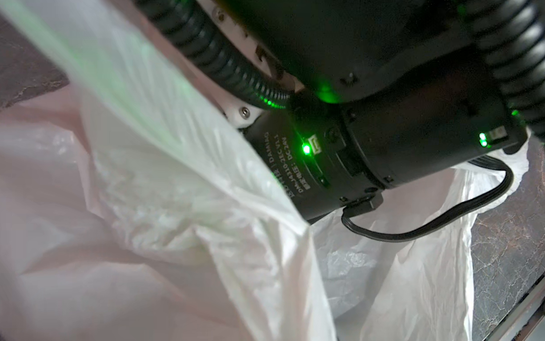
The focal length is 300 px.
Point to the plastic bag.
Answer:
[119, 286]

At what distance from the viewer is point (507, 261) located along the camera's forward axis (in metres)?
0.29

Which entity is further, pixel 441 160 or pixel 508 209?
pixel 508 209

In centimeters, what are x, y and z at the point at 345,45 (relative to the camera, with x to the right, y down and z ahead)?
(1.6, -2.6, 6.5)

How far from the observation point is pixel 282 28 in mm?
66

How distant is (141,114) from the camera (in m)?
0.06

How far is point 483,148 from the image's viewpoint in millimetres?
85

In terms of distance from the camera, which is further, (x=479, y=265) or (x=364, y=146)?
(x=479, y=265)

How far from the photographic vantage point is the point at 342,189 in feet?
0.38

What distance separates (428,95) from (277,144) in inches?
2.27

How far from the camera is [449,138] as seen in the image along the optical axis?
0.09 meters

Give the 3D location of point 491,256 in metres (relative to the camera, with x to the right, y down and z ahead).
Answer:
(0.241, 0.089, 0.292)

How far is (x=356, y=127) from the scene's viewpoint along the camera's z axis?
0.10m

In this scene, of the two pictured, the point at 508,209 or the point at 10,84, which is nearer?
the point at 10,84

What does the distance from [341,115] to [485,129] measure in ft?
0.15

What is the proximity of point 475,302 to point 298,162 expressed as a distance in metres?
0.28

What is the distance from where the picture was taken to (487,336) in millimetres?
263
